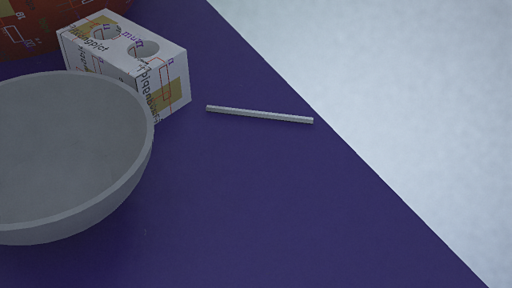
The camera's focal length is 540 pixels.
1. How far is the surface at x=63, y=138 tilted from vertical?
approximately 55°
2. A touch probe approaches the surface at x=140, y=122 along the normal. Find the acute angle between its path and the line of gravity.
approximately 72°
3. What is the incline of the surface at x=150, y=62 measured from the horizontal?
approximately 0°
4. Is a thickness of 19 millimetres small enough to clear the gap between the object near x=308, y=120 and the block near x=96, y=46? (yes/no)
no
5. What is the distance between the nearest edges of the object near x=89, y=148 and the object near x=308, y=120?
approximately 47 millimetres
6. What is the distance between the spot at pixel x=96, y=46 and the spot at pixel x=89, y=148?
approximately 55 millimetres
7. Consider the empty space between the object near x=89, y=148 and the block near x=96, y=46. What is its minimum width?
approximately 7 millimetres
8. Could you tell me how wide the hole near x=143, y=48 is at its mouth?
approximately 17 millimetres
